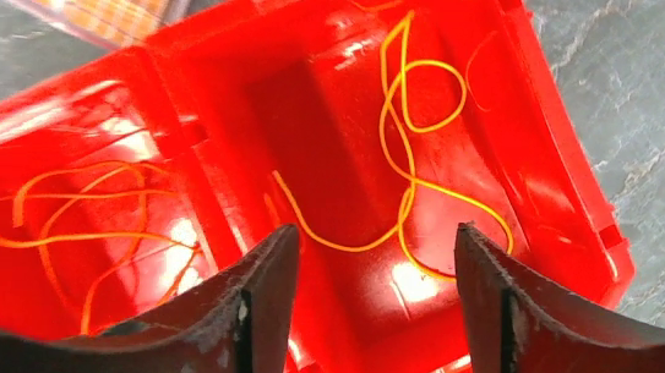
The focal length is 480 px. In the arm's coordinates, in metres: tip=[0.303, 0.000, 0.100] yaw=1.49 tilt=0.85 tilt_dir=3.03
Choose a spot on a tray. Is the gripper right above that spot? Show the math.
Tray: pixel (550, 148)
Where the gripper would land: (370, 211)
Error right in the image ≈ 0.062 m
Error up in the image ≈ 0.028 m
Image right, in the arm's axes = (cos(yaw), sin(yaw)) = (cos(1.49), sin(1.49)) = (0.081, 0.997)
Image up, in the arm's axes = (-sin(yaw), cos(yaw)) = (-0.997, 0.081)
Move = error right · image right + error up · image up = 0.062 · (0.081, 0.997) + 0.028 · (-0.997, 0.081) = (-0.023, 0.064) m
Target = tip + move = (0.303, 0.000) + (-0.023, 0.064) = (0.280, 0.064) m
Length of the move = √((-0.023)² + 0.064²) = 0.068 m
Lined up (within 0.02 m)? 0.068 ≥ 0.02, so no
